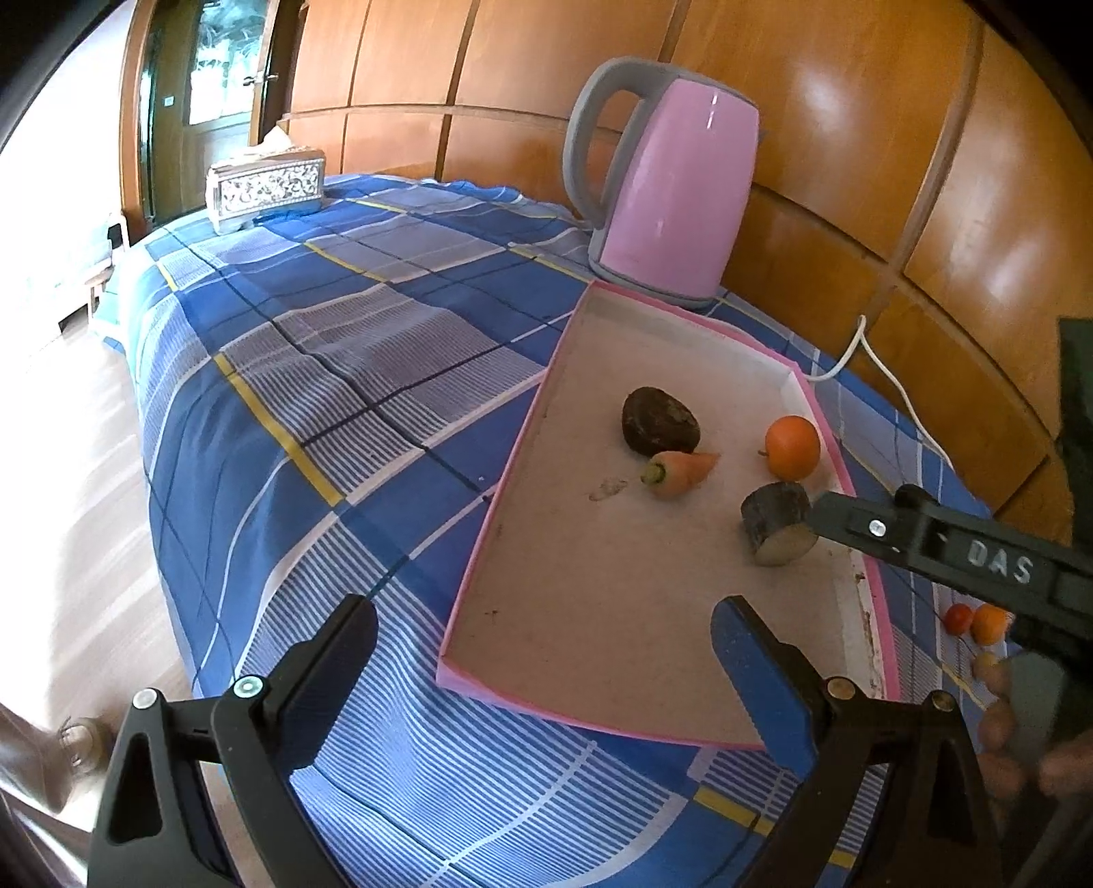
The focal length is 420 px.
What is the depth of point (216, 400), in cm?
18.5
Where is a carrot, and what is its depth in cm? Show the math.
Position in the image: (669, 473)
Endpoints: (678, 495), (681, 452)
Apparent span = √((681 - 678)² + (495 - 452)²) = 43 px
True span ≈ 2.0 cm
Depth = focal length · true span / apparent span = 420 · 2.0 / 43 = 19.5 cm
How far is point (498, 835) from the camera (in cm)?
10.4
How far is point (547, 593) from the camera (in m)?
0.155
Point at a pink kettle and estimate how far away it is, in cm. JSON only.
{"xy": [666, 220], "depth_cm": 32.5}
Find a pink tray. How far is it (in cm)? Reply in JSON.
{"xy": [586, 599], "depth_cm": 15.6}
